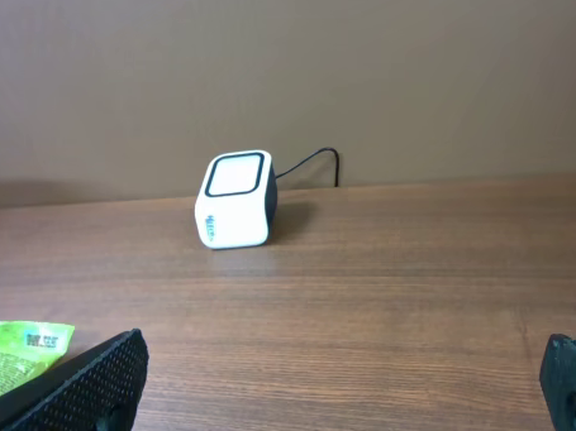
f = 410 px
The left/right displacement of the white barcode scanner relative to the tool tip is 0.13m left.
Along where the gripper points, the separation between its tips and the green snack bag at (x=12, y=349) is 0.20m.
Measured left/right from the fingertips, the green snack bag at (x=12, y=349) sits 0.30m left.
